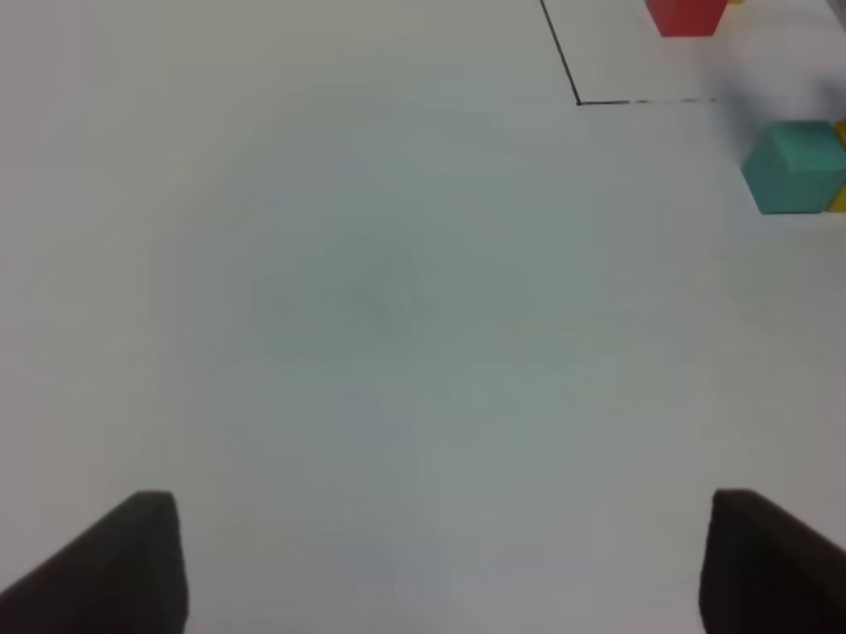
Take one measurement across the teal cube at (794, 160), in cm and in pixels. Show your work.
True size ≈ 5.1 cm
Edges: (794, 122), (794, 213)
Size in the image = 213 − 122 = 91 px
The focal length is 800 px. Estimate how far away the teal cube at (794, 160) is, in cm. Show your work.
Distance = focal length × true size ÷ size in the image = 800 × 5.1 ÷ 91 = 44.8 cm
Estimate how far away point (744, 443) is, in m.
0.380
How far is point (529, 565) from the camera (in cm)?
34.0
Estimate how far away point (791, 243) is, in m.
0.455
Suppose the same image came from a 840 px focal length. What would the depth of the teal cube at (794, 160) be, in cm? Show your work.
Distance = focal length × true size ÷ size in the image = 840 × 5.1 ÷ 91 = 47.1 cm
